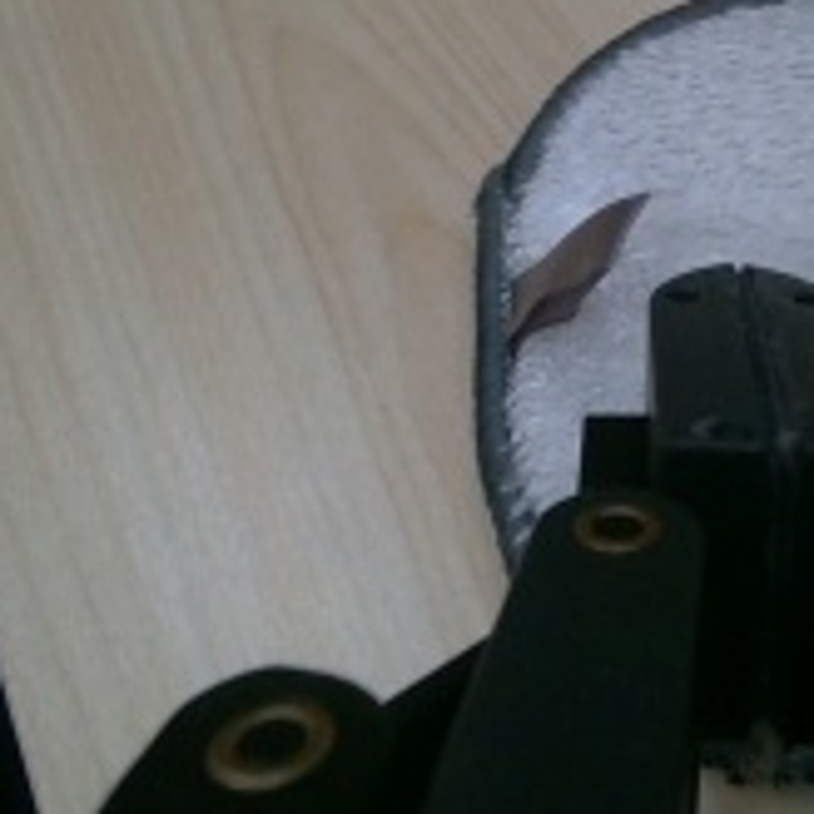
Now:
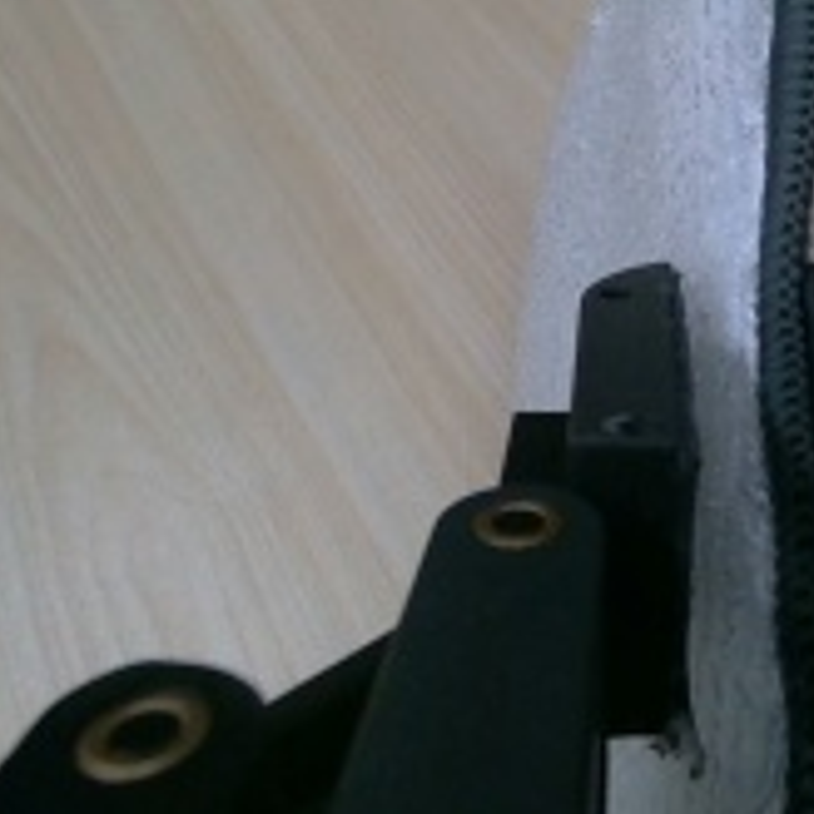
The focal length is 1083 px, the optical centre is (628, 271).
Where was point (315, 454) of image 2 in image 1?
out of view
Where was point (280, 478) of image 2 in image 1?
hidden
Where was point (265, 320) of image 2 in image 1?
[741, 208]
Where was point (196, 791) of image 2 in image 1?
on the gripper
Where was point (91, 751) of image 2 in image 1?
on the gripper
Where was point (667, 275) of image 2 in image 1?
moved
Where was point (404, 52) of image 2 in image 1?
out of view
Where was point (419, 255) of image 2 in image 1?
out of view
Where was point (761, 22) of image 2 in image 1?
out of view
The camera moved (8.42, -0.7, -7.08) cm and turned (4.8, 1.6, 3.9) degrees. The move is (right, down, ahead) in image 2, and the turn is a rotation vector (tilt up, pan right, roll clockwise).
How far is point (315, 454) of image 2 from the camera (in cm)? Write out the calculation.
Match in image 1: out of view, so can't triangulate
Depth ≈ 20.0 cm
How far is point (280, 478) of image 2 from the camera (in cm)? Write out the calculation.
Match in image 1: hidden, so can't triangulate
Depth ≈ 19.9 cm
